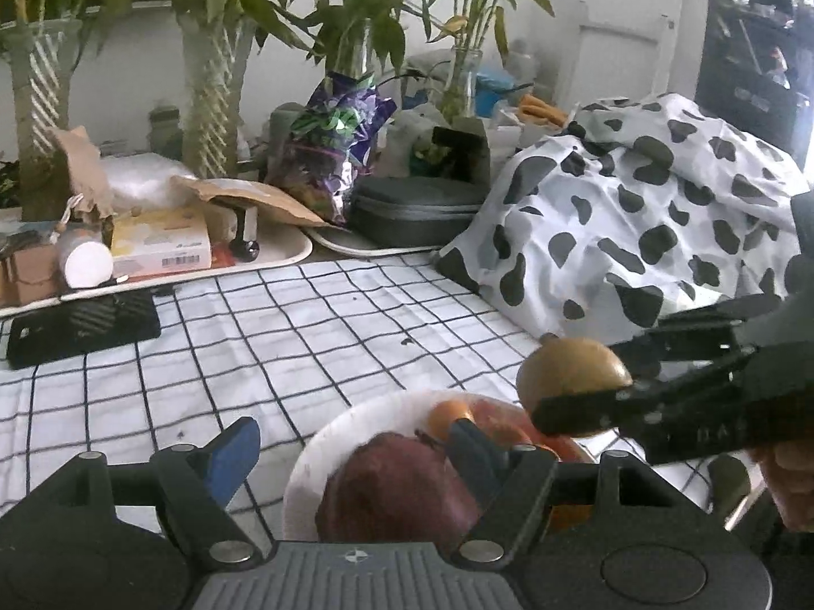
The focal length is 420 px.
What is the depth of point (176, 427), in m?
0.261
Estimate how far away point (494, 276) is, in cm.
46.4
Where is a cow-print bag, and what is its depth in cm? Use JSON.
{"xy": [650, 210], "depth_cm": 48.0}
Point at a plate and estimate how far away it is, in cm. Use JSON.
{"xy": [404, 411], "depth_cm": 27.1}
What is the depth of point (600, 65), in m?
0.942
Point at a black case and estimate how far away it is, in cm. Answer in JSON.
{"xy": [397, 213], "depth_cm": 48.7}
